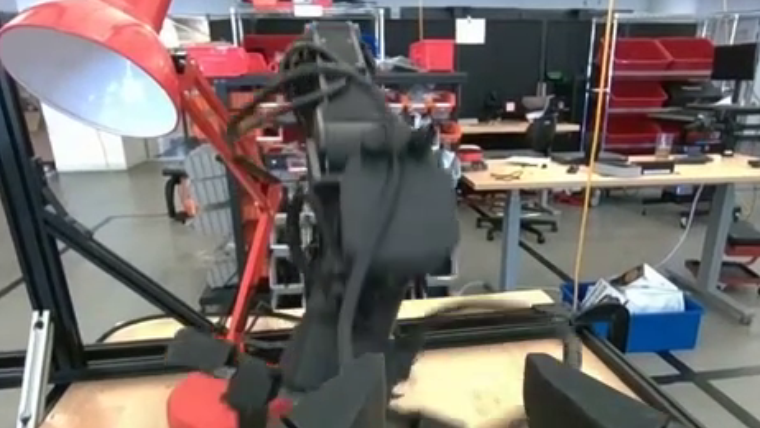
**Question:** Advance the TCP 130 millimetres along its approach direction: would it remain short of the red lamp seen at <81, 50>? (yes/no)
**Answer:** Yes

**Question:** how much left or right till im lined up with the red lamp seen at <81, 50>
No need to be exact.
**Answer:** Left 0.23 metres

